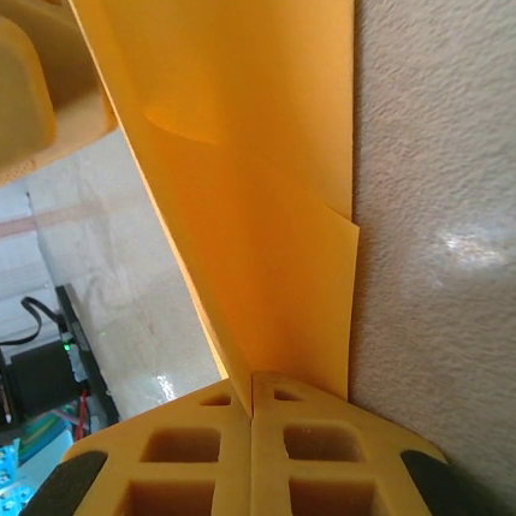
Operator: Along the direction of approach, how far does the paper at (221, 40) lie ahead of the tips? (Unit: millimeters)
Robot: About 11 mm
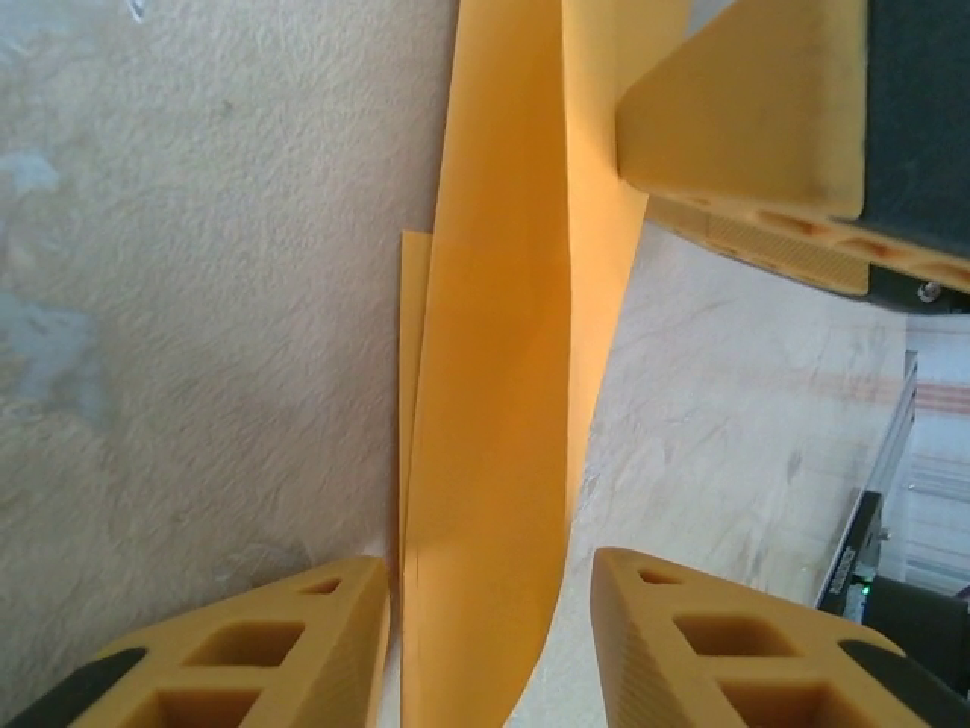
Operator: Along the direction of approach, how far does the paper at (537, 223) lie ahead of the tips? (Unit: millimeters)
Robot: About 30 mm
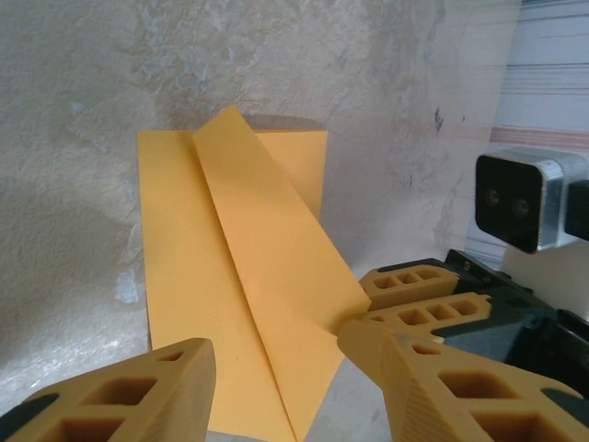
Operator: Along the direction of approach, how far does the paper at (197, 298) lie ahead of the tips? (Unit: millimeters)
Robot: About 36 mm
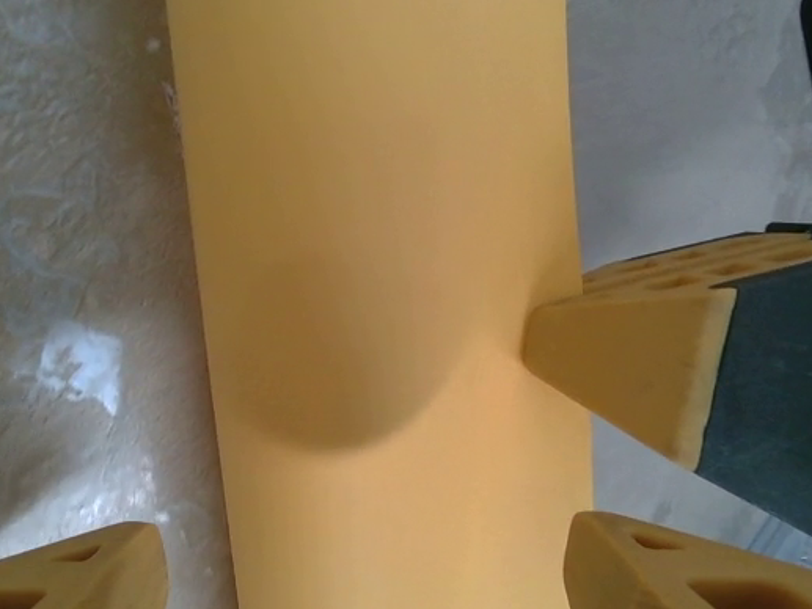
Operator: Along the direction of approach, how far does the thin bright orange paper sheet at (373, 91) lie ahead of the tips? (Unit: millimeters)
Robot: About 43 mm
